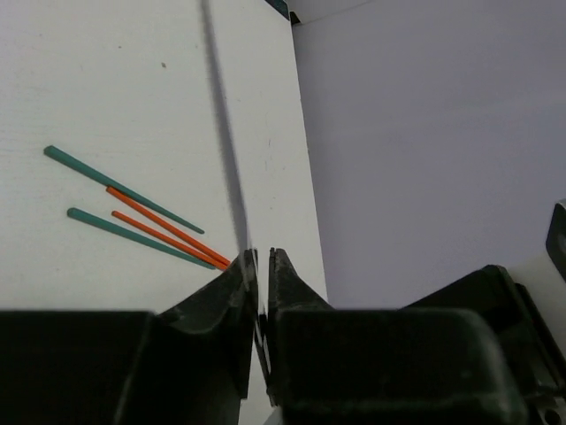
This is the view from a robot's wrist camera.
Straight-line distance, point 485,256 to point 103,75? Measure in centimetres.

Approximately 68.2 cm.

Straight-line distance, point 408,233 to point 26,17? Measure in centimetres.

Approximately 67.0 cm.

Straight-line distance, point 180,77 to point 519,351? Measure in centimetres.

Approximately 39.5 cm.

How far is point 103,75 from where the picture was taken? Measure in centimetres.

Looks like 30.7 cm.

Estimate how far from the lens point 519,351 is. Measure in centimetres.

Close to 14.6 cm.

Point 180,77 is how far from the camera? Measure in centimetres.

Roughly 39.8 cm.

